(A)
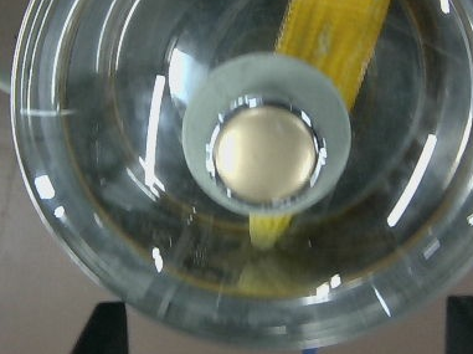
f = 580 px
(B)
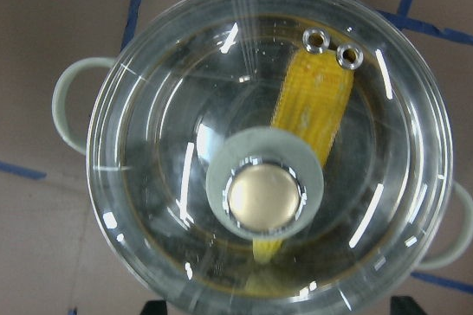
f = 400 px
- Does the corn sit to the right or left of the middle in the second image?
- Right.
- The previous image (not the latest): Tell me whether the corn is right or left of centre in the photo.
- Right.
